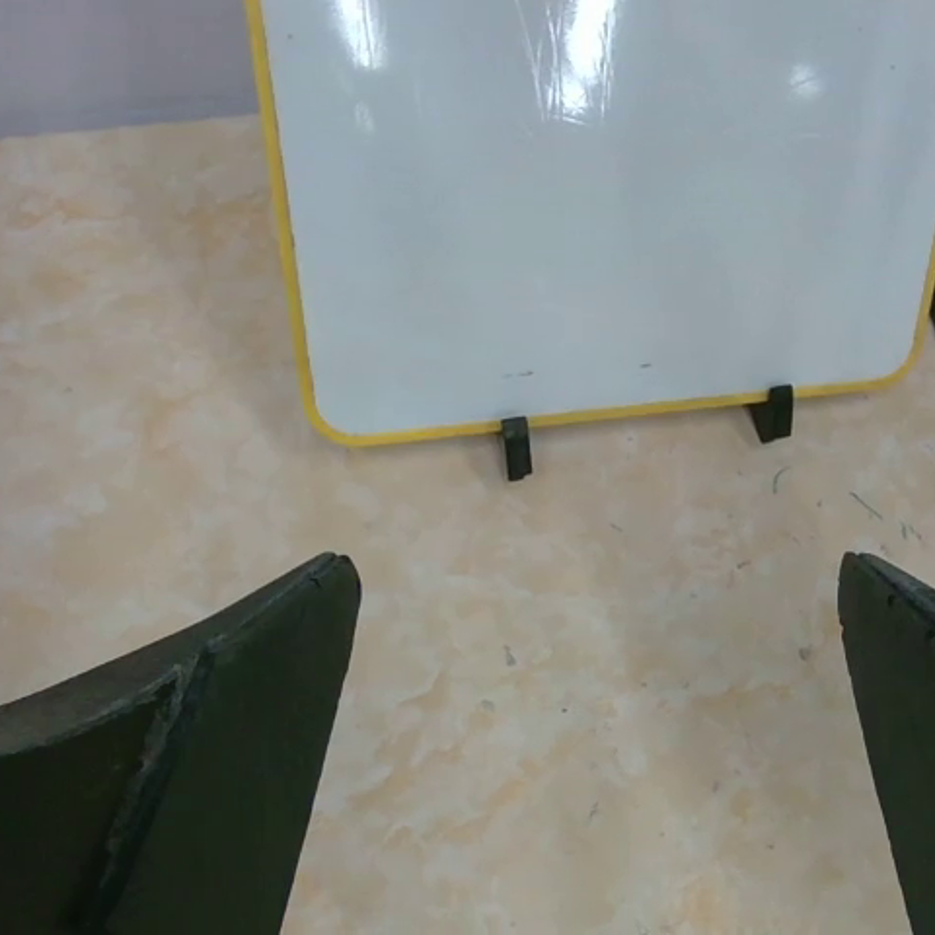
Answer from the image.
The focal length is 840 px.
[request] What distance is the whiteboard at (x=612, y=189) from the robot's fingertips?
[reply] 29.4 cm
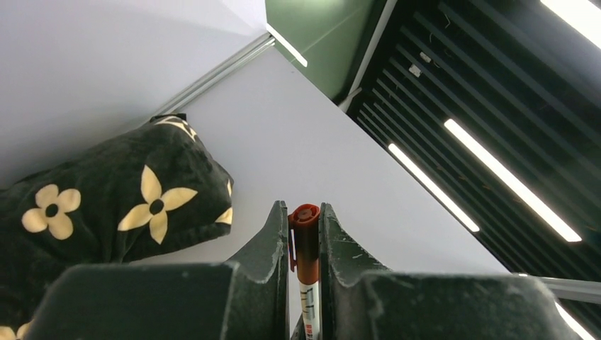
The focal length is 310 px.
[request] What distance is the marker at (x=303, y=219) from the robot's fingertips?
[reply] 1.2 cm
